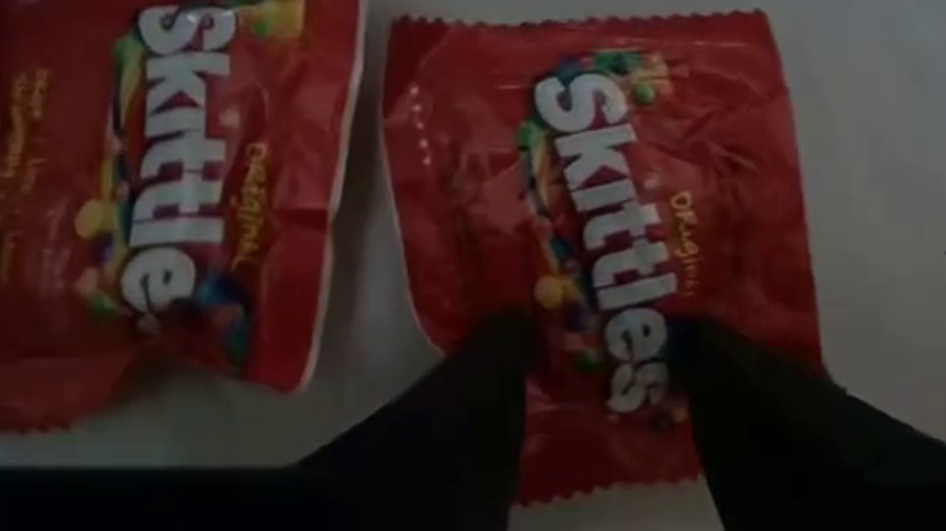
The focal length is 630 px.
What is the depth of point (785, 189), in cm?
9.9
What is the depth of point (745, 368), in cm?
8.3
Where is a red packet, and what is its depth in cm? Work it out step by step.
Position in the image: (593, 141)
Edges: (572, 23), (640, 482)
Apparent size = sqrt((640 - 572)^2 + (482 - 23)^2) = 464 px
Actual size ≈ 7.4 cm
Distance from the camera = focal length * actual size / apparent size = 630 * 7.4 / 464 = 10.0 cm
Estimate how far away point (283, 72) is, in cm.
8.9
